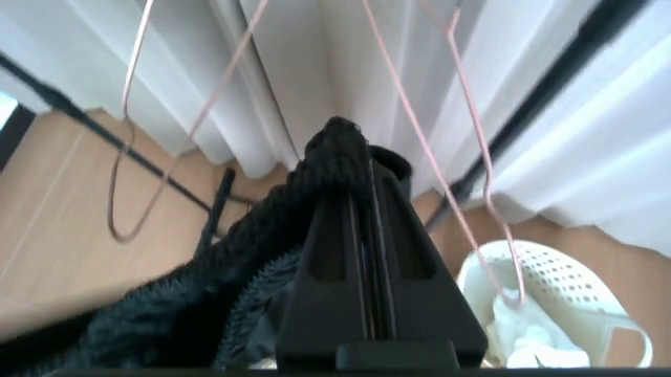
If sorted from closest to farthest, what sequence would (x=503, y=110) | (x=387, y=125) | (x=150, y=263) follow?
1. (x=503, y=110)
2. (x=387, y=125)
3. (x=150, y=263)

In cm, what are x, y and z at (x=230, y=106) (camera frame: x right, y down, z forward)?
(-29.8, -23.5, 100.9)

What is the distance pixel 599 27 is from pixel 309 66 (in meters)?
0.62

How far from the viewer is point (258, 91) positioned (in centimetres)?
82.8

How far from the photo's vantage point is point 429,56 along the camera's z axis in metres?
0.64

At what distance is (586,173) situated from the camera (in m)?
0.84

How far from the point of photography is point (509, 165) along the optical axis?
0.89 m

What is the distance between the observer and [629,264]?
1.26 meters

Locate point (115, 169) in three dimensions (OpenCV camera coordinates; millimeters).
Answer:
(-973, -77, 1540)

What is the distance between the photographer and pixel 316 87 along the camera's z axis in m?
0.85

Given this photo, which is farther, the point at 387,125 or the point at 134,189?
the point at 134,189

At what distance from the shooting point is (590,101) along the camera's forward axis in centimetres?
60.2

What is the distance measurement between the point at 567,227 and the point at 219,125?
1.32 meters

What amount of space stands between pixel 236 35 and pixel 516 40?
50.4 centimetres

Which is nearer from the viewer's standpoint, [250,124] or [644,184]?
[644,184]

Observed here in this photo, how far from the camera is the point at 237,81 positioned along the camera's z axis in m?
0.93

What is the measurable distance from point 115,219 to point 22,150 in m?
0.65

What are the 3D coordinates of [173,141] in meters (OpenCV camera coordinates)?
(-0.681, -0.191, 1.475)

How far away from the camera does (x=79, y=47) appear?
933mm

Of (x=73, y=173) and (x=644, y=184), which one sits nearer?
(x=644, y=184)

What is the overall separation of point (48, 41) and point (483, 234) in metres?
1.56

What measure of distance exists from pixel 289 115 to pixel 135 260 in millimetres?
951

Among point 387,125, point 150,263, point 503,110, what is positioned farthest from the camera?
point 150,263
